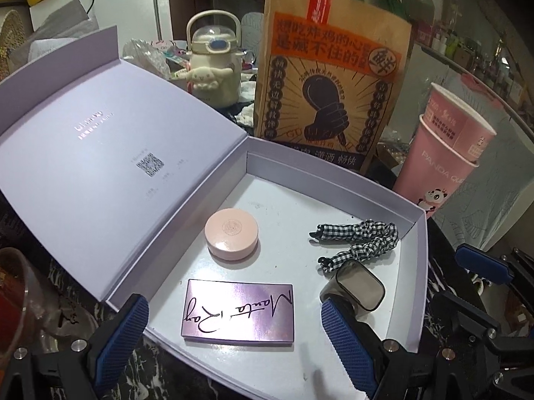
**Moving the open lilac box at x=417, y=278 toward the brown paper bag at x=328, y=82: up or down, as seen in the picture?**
up

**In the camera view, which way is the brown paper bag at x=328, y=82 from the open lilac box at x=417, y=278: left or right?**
left

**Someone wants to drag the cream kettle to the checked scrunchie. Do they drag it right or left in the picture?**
right

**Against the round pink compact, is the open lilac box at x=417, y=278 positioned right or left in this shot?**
right

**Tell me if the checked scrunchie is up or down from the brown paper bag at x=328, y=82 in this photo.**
down

